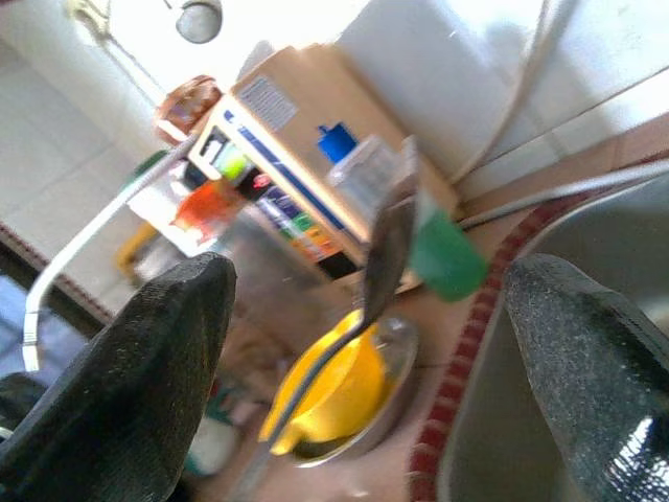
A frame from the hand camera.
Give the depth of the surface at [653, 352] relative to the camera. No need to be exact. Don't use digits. Sixty-one millimetres.
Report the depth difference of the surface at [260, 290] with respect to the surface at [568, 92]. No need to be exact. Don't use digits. Ninety-one millimetres.
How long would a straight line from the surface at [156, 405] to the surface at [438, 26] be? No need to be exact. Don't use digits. Four hundred fifty-two millimetres.
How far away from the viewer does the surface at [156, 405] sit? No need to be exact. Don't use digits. Sixty-two millimetres.
